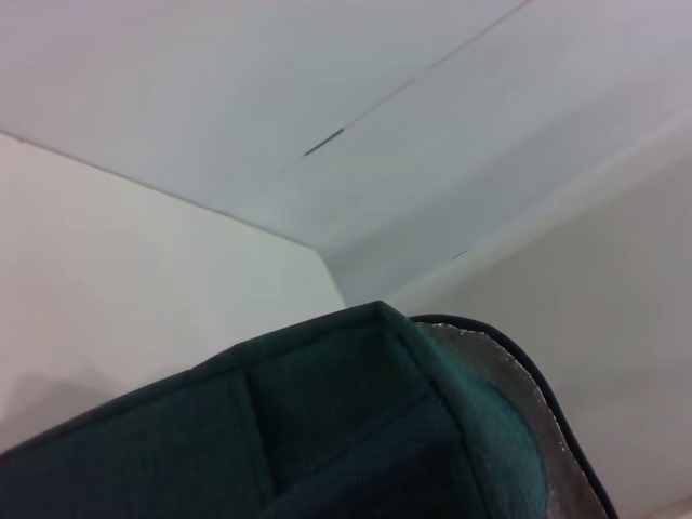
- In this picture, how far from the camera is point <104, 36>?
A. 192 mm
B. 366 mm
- B.
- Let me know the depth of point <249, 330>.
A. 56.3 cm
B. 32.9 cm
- A.
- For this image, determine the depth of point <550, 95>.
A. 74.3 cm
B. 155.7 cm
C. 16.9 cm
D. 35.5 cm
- A.
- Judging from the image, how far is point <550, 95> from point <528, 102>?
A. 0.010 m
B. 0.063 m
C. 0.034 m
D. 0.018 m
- C.
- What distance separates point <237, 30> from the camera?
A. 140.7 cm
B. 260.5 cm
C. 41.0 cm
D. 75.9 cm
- C.
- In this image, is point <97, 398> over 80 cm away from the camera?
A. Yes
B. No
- B.
